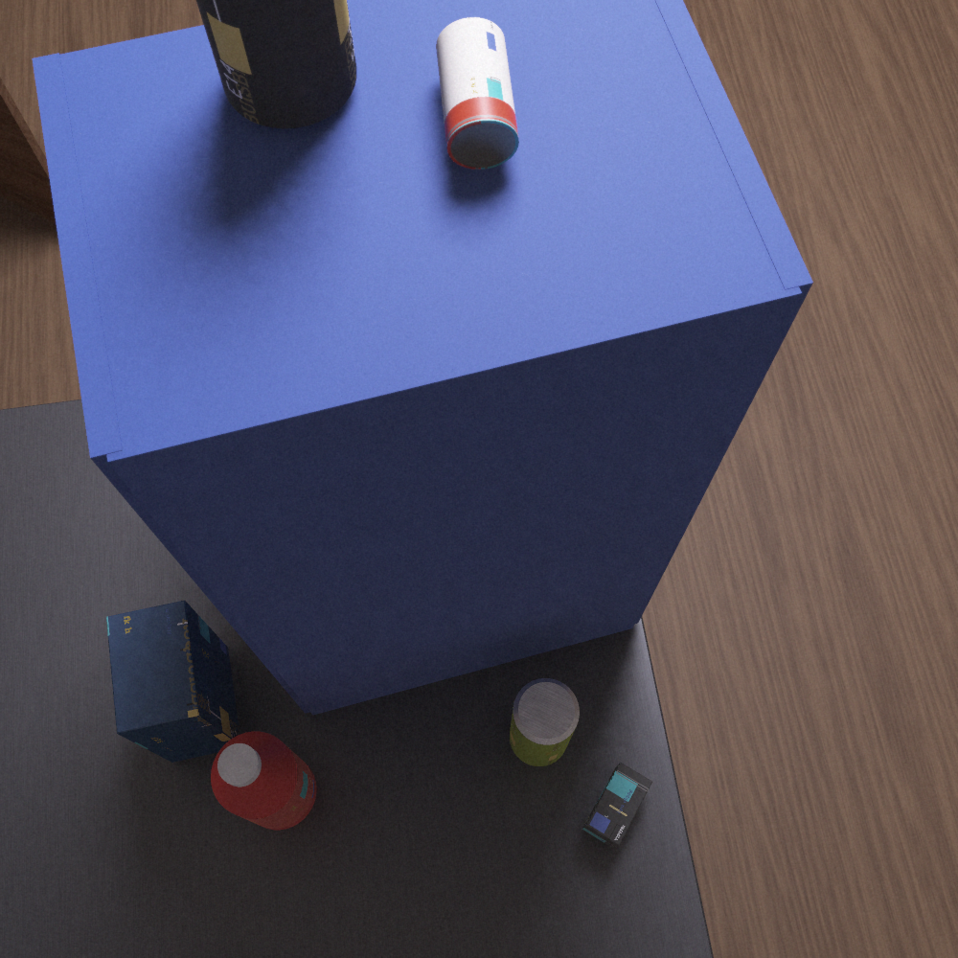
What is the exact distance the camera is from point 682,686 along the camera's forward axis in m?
1.601

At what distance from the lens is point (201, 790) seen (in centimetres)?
95.8

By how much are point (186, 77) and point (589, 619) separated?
57.1cm

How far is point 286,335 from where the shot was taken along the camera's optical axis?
0.468 m

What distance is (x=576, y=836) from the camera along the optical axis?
0.941 metres

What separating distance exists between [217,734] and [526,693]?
26.5cm

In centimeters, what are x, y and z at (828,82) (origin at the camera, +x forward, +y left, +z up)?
(204.5, -66.7, 75.7)

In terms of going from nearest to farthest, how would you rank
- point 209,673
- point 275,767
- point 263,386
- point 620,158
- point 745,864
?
1. point 263,386
2. point 620,158
3. point 275,767
4. point 209,673
5. point 745,864

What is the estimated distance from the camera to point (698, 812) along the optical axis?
5.025 feet

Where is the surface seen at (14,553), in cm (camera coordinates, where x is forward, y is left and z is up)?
(104.4, 45.3, -7.2)

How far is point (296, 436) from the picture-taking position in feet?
1.542

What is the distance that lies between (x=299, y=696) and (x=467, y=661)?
15.2 cm

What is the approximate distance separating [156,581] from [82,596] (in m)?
0.071

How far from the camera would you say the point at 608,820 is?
90.7 centimetres

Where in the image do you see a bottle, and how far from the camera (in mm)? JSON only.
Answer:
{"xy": [262, 781], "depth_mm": 813}

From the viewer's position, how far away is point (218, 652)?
957 millimetres

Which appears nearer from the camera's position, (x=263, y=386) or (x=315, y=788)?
(x=263, y=386)

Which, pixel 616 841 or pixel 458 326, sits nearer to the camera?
pixel 458 326
